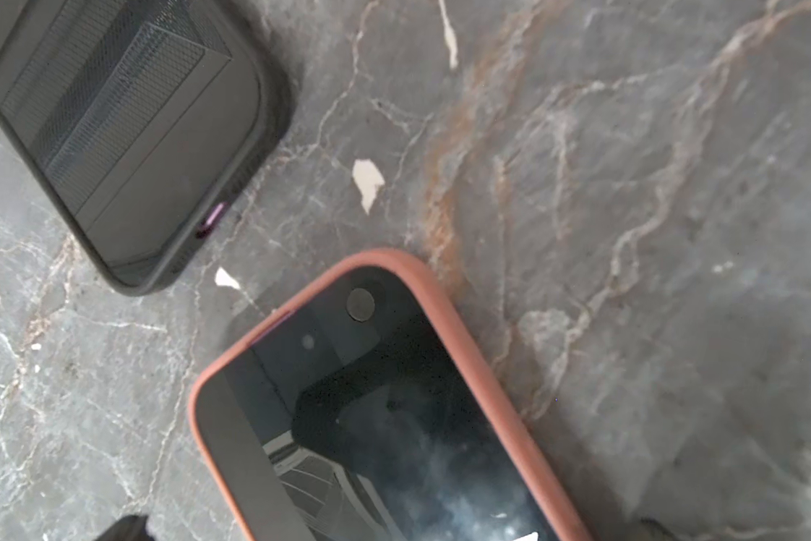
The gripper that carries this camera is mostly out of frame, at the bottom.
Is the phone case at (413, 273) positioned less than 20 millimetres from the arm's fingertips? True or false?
False.
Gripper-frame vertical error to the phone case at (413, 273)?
Up: 42 millimetres.
